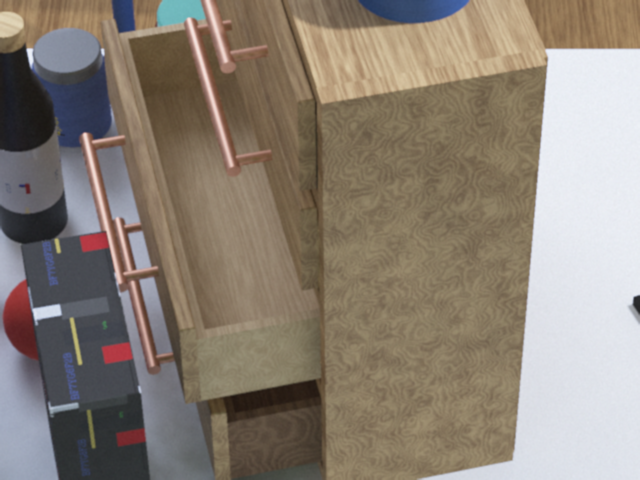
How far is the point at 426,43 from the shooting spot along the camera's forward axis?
5.117 ft

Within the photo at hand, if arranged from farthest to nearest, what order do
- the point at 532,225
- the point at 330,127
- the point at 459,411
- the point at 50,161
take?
the point at 50,161 > the point at 459,411 > the point at 532,225 > the point at 330,127

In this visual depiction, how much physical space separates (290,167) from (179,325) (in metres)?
0.145

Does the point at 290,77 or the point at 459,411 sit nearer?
the point at 290,77

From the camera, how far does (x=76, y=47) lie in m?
2.057

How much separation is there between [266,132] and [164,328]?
0.978 feet

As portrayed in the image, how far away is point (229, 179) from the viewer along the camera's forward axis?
1908 mm

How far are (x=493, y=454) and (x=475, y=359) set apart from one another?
12.7 centimetres

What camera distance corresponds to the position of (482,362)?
5.788 feet

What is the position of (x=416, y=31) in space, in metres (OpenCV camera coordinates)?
(0.065, -0.140, 1.568)

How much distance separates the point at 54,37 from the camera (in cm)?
206.6

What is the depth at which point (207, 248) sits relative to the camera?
1.858 meters

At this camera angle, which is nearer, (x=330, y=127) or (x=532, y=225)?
(x=330, y=127)

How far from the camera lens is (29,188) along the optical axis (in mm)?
1976

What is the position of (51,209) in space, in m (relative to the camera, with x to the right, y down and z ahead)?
(-0.230, -0.026, 2.007)

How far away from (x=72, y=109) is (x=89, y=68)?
4.4cm

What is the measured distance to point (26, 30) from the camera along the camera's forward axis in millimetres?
3270

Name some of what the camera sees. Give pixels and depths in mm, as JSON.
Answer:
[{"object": "box", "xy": [85, 359], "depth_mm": 1651}]
